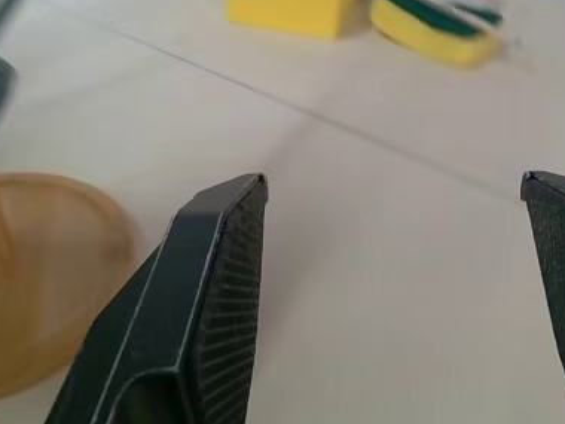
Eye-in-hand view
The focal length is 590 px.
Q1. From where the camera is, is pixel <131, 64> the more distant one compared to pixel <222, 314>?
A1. Yes

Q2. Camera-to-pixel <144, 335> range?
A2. 2.5 in

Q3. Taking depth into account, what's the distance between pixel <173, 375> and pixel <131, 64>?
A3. 15.4 in

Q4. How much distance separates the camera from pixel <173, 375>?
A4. 2.4 in

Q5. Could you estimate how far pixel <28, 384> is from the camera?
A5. 9.0 in

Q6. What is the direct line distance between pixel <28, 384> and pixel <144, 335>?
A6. 7.5 in

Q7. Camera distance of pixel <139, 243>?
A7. 11.0 in

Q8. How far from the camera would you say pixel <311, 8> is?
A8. 17.6 in

